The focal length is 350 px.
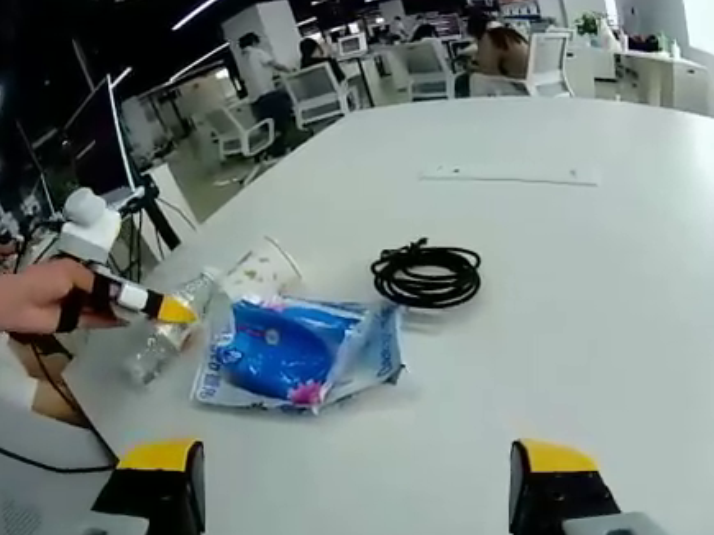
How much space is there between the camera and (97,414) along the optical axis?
1.069 ft

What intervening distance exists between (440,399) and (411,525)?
0.329 feet

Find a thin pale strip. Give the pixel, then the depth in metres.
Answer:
(509, 174), 0.497 metres

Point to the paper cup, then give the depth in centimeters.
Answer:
(260, 268), 37.5 centimeters

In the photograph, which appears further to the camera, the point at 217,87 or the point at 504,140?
the point at 217,87

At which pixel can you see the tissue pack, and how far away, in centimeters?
[299,350], 29.6 centimeters

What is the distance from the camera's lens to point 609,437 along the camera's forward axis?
0.569ft

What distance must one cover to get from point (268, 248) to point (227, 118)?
3016 millimetres

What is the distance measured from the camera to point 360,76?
11.124 ft

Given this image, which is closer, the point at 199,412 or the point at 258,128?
the point at 199,412

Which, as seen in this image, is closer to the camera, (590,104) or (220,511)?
(220,511)

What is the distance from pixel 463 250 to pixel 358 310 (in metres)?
0.13

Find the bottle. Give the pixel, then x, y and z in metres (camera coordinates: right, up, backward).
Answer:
(160, 347), at (-0.245, -0.096, -0.375)

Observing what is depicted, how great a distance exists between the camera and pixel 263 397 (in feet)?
0.92

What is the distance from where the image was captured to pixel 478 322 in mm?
296

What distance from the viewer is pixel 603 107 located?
0.70 metres

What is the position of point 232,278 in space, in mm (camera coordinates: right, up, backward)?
(-140, -11, -372)

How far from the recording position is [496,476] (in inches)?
7.29

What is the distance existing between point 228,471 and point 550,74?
8.927ft

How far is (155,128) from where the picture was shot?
4.24 meters

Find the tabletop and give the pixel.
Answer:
(660, 286)

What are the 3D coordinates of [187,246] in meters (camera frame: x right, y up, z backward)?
(-0.334, 0.045, -0.632)

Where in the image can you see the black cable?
[427, 273]
